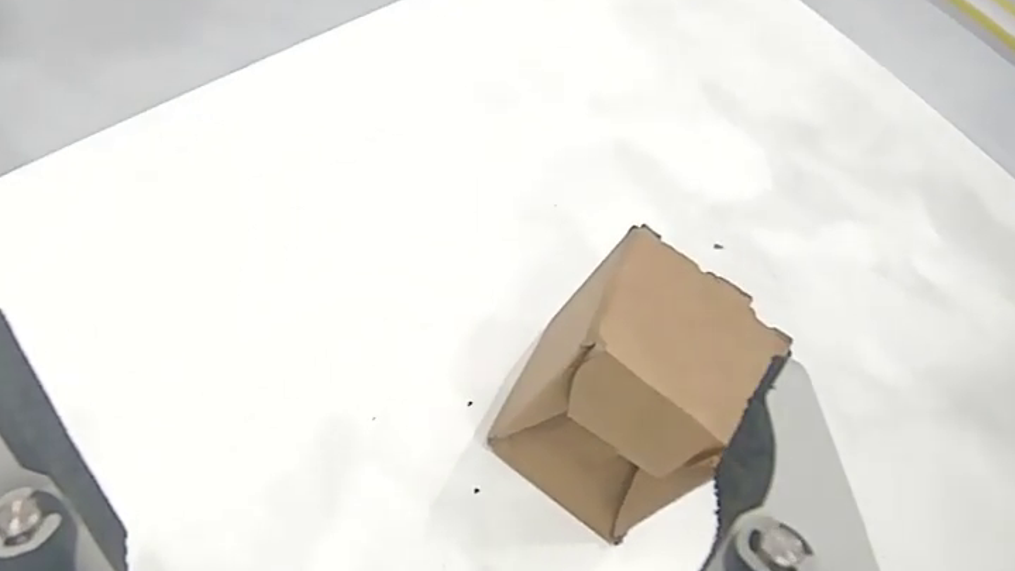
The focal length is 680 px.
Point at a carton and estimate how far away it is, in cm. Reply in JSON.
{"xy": [640, 402], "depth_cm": 23.5}
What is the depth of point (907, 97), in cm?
59.1
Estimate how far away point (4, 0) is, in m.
1.176
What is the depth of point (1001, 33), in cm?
224.6
